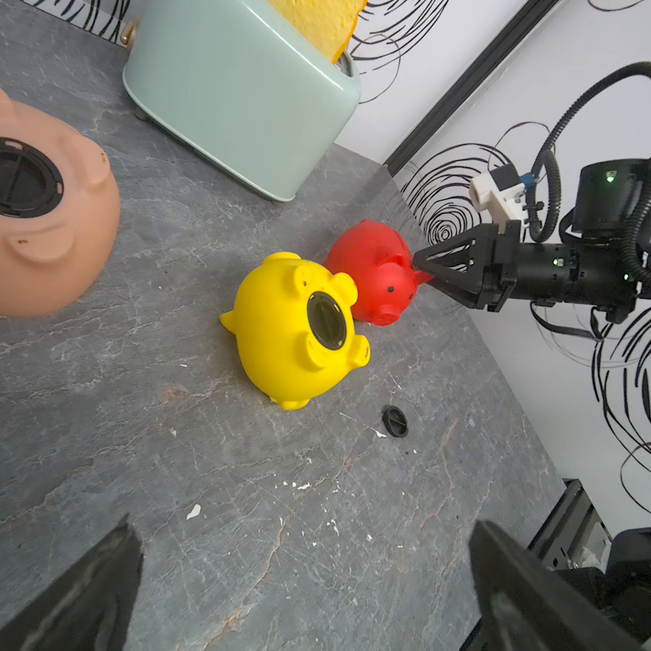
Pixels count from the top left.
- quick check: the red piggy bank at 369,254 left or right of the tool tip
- The red piggy bank at 369,254? right.
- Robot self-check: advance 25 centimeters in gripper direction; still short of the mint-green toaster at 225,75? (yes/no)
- Yes
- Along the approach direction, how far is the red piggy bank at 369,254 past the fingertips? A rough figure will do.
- 33 centimeters along the approach axis.
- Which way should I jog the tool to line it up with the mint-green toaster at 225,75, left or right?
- It's left for the mint-green toaster at 225,75.
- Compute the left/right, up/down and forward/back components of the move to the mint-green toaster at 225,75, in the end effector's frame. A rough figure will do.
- You'd move 8 centimeters to the left, 14 centimeters up and 37 centimeters forward.
